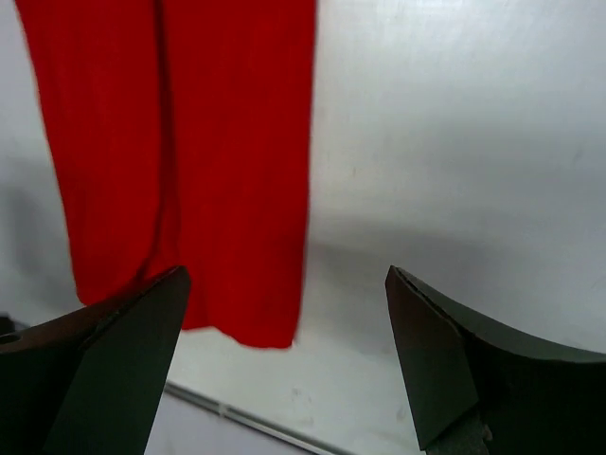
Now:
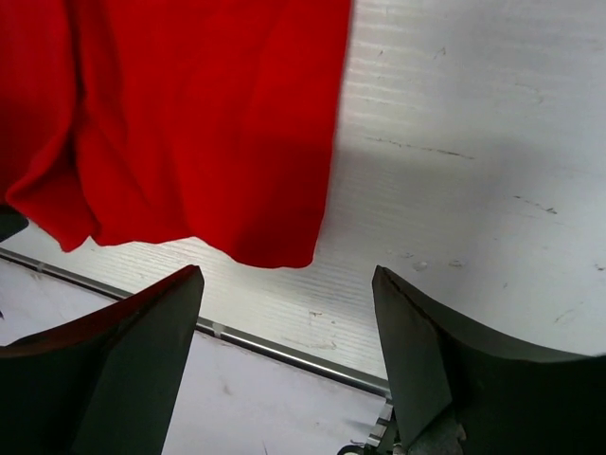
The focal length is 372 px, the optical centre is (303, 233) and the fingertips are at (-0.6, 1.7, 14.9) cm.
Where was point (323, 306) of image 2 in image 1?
[302, 386]
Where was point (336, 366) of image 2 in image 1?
[313, 441]
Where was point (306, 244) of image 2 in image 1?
[286, 322]
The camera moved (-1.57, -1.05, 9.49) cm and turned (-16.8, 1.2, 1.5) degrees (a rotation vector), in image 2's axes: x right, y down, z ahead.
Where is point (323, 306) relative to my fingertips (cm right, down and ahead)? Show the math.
Same point in image 1: (302, 386)
Lens distortion: small
Without the rotation = (302, 386) rotated by (16.8, -1.2, -1.5) degrees = (297, 269)
Shift in y = 269 − 306 = -37 px
Pixels from centre = 269 − 233 = 36 px
Depth = (focal length × move down − pixels from centre × move ahead) / shift = (372 × (-1.05) − 36 × 9.49) / (-37) = (-390.6 − 341.64) / (-37) = -732.24 / (-37) = 19.8 cm
Right of the camera = (x − centre x) × depth / focal length = (323 − 303) × 19.8 / 372 = 1.1 cm
Down from the camera = (y − centre y) × depth / focal length = (306 − 233) × 19.8 / 372 = 3.9 cm
Offset = (right, down, depth) − fingertips = (1.1, 3.9, 19.8) − (-0.6, 1.7, 14.9) = (1.7, 2.2, 4.9) cm
Between the fingers? no
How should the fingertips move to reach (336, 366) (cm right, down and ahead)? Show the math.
Same point in image 1: (313, 441)
Lens distortion: small
Without the rotation = (313, 441) rotated by (16.8, -1.2, -1.5) degrees = (308, 315)
Shift in y = 315 − 366 = -51 px
Pixels from centre = 315 − 233 = 82 px
Depth = (focal length × move down − pixels from centre × move ahead) / shift = (372 × (-1.05) − 82 × 9.49) / (-51) = (-390.6 − 778.18) / (-51) = -1168.78 / (-51) = 22.9 cm
Right of the camera = (x − centre x) × depth / focal length = (336 − 303) × 22.9 / 372 = 2.0 cm
Down from the camera = (y − centre y) × depth / focal length = (366 − 233) × 22.9 / 372 = 8.2 cm
Offset = (right, down, depth) − fingertips = (2.0, 8.2, 22.9) − (-0.6, 1.7, 14.9) = (2.6, 6.5, 8.0) cm
Between the fingers? no
